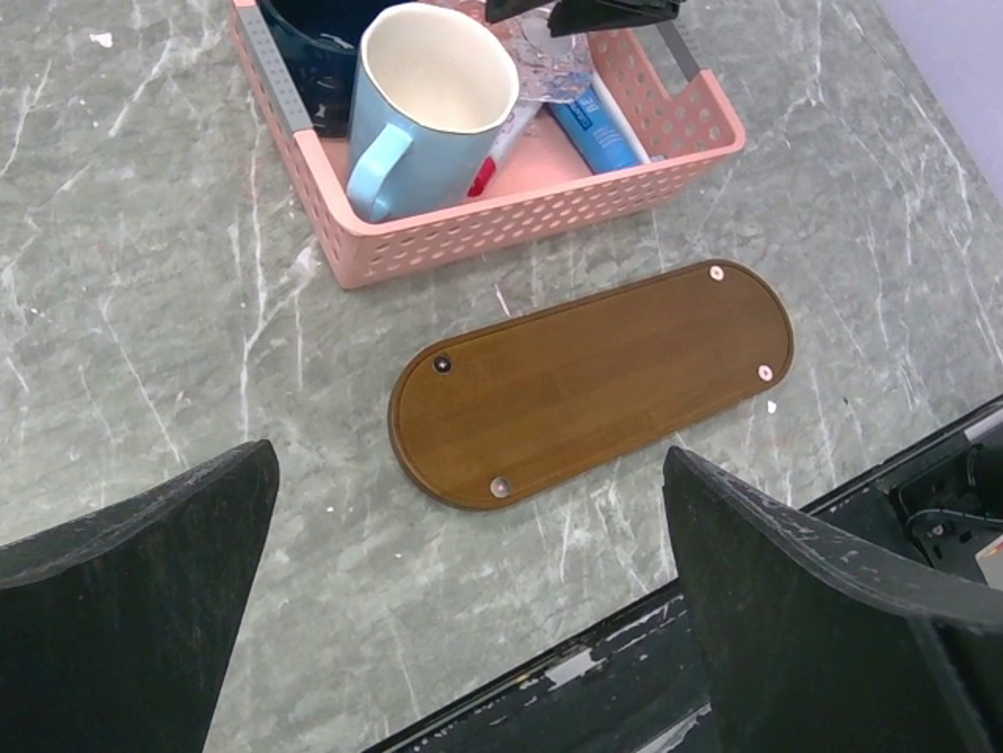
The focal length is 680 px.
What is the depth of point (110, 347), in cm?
35.1
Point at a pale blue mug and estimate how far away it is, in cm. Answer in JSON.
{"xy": [439, 79], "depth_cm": 36.2}
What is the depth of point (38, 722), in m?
0.07
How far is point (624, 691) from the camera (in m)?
0.39
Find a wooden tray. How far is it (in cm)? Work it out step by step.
Pixel: (544, 392)
Edges: (566, 303), (613, 457)
Span in pixels = √((613 − 566)² + (457 − 303)²) = 161 px
True span ≈ 10.1 cm
Distance = focal length × true span / span in pixels = 680 × 10.1 / 161 = 42.7 cm
